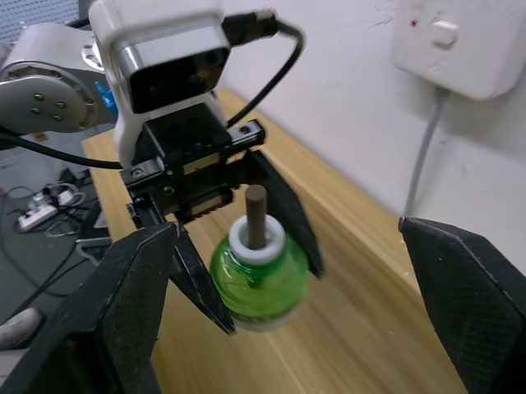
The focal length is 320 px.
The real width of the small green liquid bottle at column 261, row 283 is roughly 41 mm.
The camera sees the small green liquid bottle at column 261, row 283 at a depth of 131 mm.
